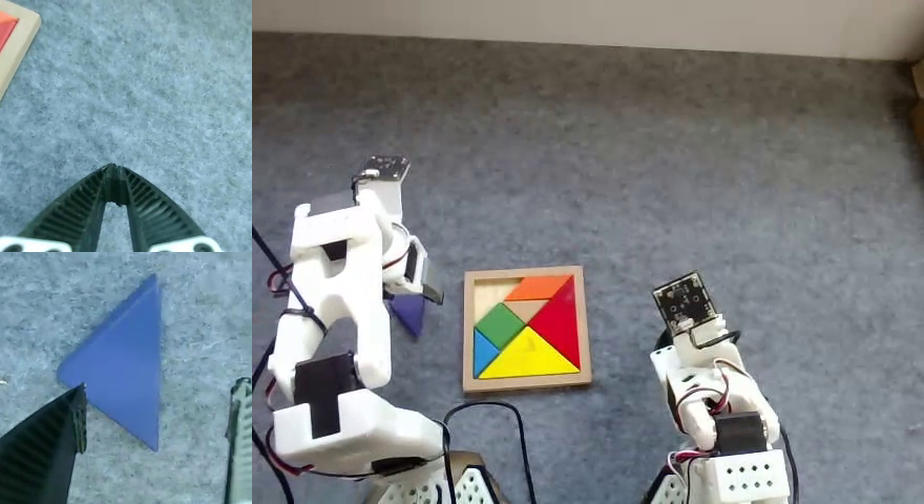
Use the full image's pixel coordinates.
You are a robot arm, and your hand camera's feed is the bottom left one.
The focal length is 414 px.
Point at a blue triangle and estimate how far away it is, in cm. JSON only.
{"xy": [123, 360], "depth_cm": 13.8}
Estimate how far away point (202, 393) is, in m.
0.15
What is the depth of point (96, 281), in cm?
13.1
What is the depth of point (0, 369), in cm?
14.5
